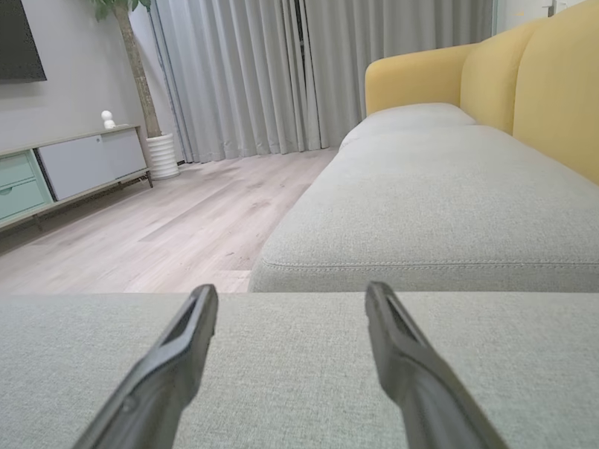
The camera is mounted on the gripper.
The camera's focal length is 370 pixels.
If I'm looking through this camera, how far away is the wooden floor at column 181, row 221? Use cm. 192.9 centimeters
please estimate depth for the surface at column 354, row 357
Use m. 0.239 meters
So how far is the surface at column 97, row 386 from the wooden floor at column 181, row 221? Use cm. 176.3 centimeters
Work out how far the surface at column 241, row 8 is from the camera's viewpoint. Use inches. 132.8 inches
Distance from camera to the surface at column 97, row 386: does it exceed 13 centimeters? Yes
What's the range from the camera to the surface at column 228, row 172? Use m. 3.088 meters
